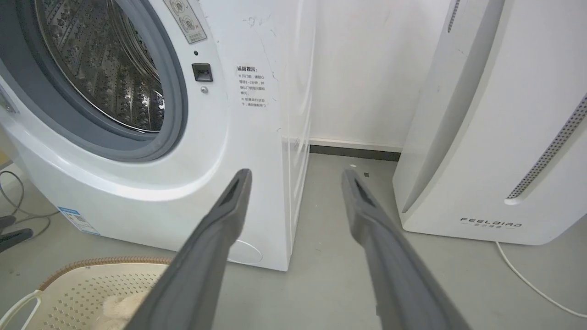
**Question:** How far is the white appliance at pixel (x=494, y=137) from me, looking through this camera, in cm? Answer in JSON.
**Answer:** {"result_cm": 40.0}

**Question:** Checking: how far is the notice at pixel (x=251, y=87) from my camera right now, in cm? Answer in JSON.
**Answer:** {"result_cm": 25.8}

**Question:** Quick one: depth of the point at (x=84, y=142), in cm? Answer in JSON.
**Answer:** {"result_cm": 40.2}

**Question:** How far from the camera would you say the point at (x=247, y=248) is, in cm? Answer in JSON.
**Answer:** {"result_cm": 49.9}

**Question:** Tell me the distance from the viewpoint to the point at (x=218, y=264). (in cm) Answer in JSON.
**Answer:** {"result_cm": 7.1}

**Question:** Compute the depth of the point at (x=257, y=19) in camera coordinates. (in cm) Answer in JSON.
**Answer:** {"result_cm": 21.4}

